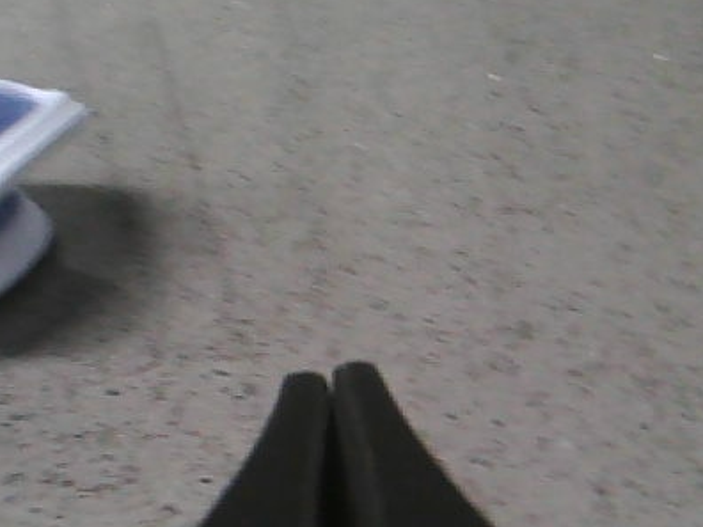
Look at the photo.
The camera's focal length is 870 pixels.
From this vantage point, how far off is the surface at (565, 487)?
23.9 centimeters

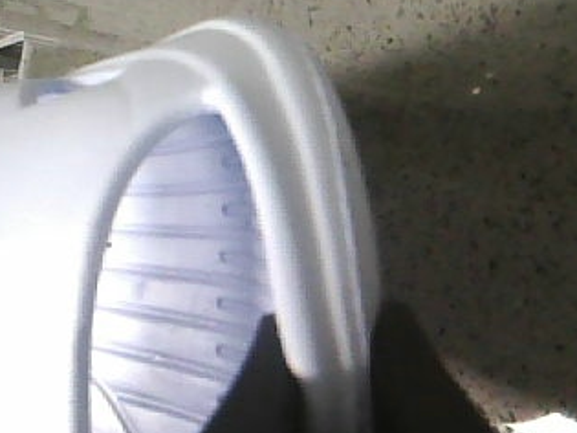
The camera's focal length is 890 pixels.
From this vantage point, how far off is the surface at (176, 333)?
18.7 centimeters

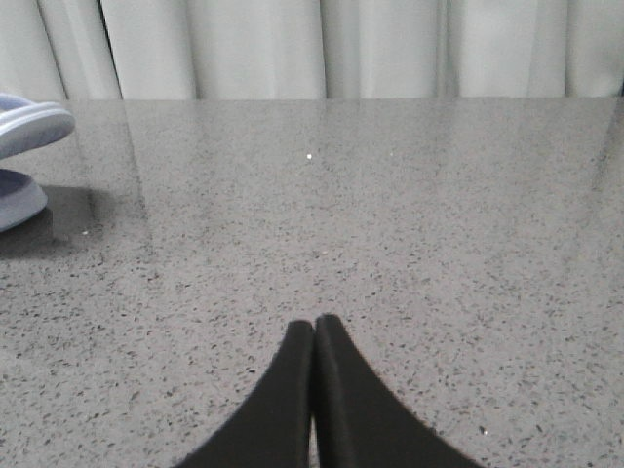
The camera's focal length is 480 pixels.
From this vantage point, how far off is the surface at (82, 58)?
61.2 centimeters

